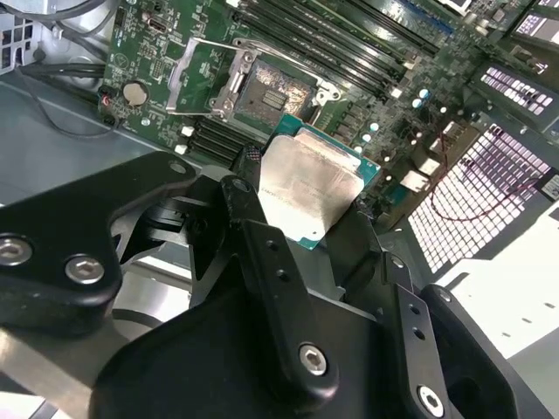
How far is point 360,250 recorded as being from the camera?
12.8 cm

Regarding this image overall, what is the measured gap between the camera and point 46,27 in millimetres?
288

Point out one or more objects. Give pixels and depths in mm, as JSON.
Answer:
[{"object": "cpu cover", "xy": [203, 77], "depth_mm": 301}]

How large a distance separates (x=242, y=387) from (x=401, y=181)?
296 mm

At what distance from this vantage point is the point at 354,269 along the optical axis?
0.12m

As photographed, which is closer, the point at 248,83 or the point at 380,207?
the point at 248,83

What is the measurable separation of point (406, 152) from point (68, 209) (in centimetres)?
31.9

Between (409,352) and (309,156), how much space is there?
0.271 ft

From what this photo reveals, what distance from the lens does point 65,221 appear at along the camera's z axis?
6.8cm

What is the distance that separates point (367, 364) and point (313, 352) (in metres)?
0.02

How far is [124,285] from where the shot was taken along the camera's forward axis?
395 mm

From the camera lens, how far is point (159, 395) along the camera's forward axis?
5.3 cm

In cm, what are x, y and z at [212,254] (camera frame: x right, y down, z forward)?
(-1.9, 1.4, 10.3)

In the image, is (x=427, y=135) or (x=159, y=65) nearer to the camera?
(x=159, y=65)

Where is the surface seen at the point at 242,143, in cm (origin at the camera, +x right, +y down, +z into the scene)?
(-3.4, -6.2, 33.5)

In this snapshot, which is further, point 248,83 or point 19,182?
point 248,83

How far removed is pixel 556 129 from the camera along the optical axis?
0.20 metres

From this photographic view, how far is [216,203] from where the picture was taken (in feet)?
0.36
